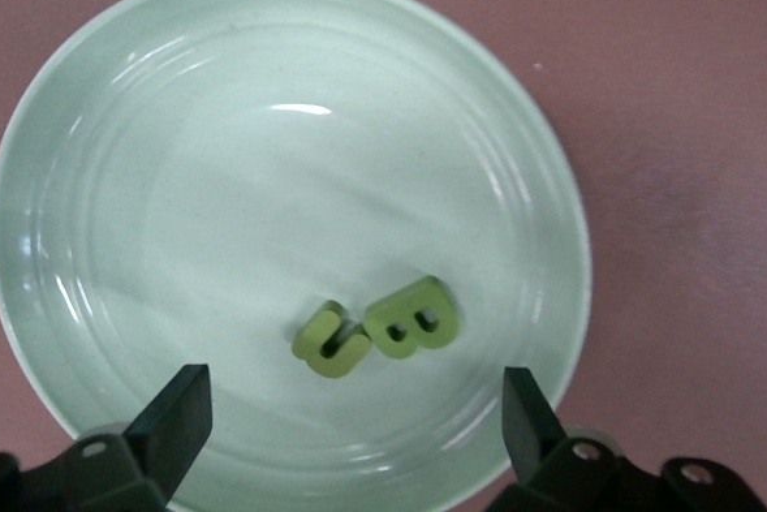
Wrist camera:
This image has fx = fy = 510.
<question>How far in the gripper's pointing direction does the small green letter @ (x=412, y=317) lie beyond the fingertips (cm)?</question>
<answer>1.8 centimetres</answer>
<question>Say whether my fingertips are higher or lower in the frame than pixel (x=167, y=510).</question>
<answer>higher</answer>
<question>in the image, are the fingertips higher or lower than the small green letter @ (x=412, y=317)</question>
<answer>lower</answer>
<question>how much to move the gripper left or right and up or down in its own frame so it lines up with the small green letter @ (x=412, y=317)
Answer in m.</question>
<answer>0.019 metres right, 0.021 metres up</answer>
